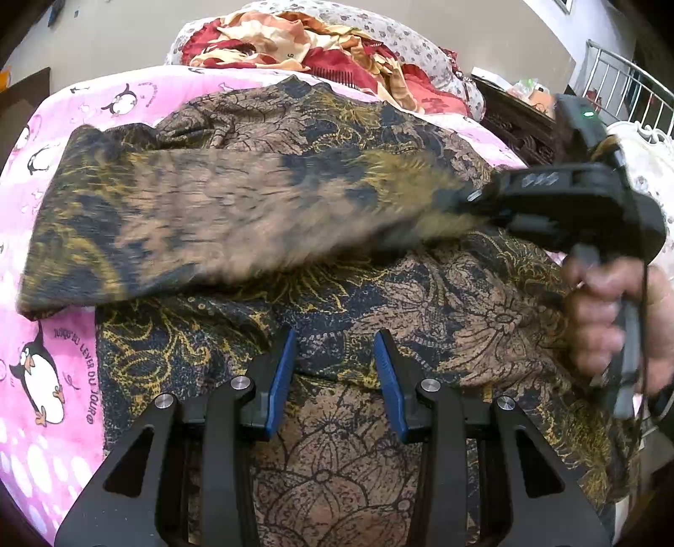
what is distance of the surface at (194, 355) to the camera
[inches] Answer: Looks like 3.7 inches.
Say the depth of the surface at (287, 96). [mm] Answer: Somewhere near 227 millimeters.
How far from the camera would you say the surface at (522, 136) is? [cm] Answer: I'd say 87.7 centimeters.
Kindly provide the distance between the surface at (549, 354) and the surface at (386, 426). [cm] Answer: I get 13.9 centimeters.
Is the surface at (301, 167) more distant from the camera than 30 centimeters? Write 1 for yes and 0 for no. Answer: 0
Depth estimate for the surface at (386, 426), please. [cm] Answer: It's about 10.0 centimeters away.
